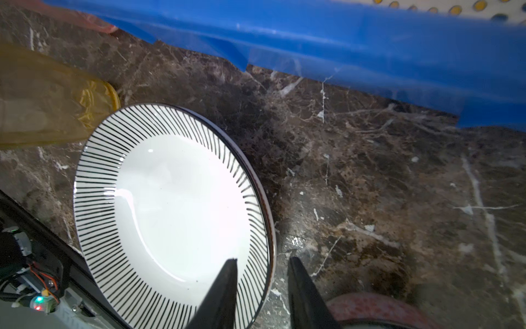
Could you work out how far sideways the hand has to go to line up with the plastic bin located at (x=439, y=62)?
Estimate: 0.046 m to the right.
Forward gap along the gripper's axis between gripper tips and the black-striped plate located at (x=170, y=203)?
Roughly 0.084 m ahead of the tips.
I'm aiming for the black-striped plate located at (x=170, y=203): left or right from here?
Left.
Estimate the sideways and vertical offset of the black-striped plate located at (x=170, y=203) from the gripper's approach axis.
The gripper should go 0.089 m to the left and 0.027 m down.
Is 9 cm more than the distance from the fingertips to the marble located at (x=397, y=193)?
No.
